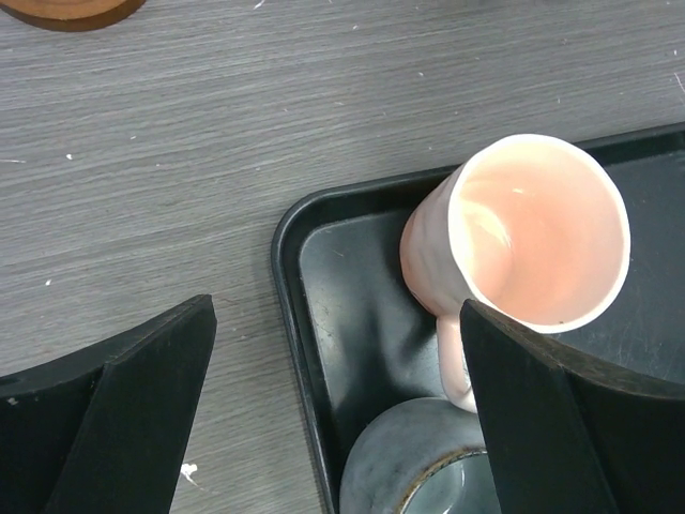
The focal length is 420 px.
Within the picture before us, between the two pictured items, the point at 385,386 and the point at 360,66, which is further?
the point at 360,66

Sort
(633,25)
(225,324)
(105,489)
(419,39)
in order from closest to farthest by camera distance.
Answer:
(105,489) < (225,324) < (419,39) < (633,25)

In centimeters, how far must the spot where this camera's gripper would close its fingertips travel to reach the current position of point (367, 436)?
8.8

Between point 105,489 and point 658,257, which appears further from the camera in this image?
point 658,257

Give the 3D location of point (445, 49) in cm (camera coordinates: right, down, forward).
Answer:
(7.1, -14.4, 28.8)

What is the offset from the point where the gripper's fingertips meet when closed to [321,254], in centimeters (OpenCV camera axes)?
(-1.1, -1.9, 10.3)

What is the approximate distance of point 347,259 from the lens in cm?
25.4

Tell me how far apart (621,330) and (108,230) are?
327mm

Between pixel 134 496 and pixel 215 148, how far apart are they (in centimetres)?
20.2

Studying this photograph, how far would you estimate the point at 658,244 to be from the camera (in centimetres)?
29.1

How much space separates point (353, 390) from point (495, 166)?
0.145 m

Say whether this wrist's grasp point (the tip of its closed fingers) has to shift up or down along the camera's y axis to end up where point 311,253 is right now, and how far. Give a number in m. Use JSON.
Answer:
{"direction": "up", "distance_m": 0.020}

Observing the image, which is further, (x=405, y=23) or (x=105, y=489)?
(x=405, y=23)

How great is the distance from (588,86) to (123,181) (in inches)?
12.68

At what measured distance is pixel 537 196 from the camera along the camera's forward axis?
219 mm

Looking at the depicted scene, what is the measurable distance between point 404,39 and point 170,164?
0.175 metres

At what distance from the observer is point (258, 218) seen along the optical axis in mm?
251

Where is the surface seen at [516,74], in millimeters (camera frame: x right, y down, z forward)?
(123, -130, 294)

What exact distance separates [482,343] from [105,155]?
0.755 feet

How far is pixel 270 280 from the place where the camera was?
247 mm

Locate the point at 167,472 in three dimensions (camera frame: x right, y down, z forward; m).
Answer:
(-0.046, 0.056, 0.109)

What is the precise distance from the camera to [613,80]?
0.307 metres

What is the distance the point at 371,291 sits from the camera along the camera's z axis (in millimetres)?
254

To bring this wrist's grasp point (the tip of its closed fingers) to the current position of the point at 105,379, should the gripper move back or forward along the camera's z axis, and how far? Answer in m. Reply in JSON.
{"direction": "back", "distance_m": 0.070}

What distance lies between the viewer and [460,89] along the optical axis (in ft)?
0.936

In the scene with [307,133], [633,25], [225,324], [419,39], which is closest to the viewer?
[225,324]

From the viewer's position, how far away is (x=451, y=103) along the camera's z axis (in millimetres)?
282
